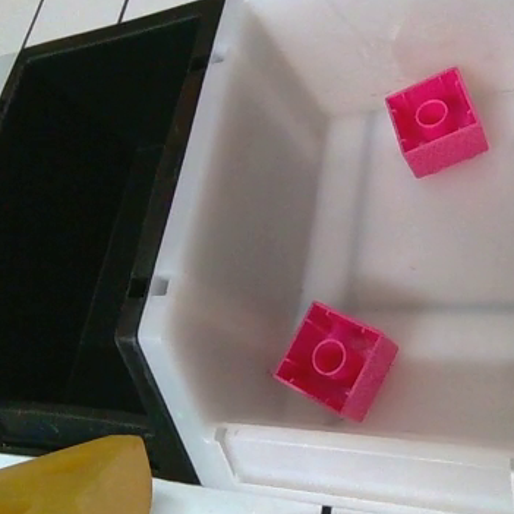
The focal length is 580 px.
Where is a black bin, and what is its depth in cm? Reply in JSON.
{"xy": [22, 325], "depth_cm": 25.9}
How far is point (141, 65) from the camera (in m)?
0.258
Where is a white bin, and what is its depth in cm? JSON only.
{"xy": [299, 208], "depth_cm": 24.8}
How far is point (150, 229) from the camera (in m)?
0.191
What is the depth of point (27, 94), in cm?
26.7
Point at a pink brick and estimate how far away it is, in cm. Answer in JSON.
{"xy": [339, 360], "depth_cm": 21.0}
